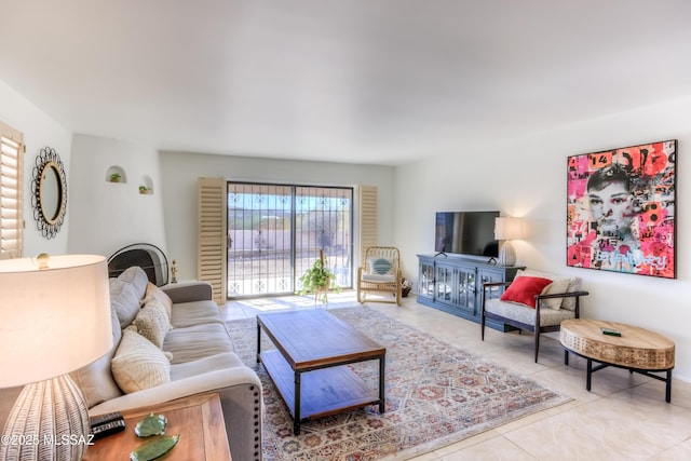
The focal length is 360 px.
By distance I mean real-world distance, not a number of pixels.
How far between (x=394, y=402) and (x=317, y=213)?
4.21 meters

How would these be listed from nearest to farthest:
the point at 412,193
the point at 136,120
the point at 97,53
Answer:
the point at 97,53, the point at 136,120, the point at 412,193

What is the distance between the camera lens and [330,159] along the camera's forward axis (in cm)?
593

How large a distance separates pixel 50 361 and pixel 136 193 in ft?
14.0

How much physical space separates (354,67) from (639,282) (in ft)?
10.5

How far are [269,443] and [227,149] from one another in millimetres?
4055

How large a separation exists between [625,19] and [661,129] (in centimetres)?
188

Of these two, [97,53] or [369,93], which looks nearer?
[97,53]

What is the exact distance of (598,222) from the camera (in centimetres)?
352

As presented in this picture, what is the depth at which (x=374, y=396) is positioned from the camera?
2.47 m

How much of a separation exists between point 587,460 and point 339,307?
3.73 metres

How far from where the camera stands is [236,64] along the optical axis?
2.33 m

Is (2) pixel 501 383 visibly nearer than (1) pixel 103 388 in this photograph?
No

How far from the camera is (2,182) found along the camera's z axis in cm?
250

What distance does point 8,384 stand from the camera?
2.90 feet

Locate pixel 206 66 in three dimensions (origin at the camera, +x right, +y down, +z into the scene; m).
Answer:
(-0.92, -1.09, 2.37)

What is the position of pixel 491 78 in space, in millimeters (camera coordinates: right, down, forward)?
(1045, -1088, 2539)

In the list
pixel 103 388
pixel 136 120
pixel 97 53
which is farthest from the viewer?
pixel 136 120

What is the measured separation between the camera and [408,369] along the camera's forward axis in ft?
10.4

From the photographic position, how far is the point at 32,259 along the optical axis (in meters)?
1.20

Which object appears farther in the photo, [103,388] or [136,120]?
[136,120]

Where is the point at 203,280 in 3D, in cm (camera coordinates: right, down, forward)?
(-215, 75, 539)

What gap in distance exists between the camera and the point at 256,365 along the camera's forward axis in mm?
3238
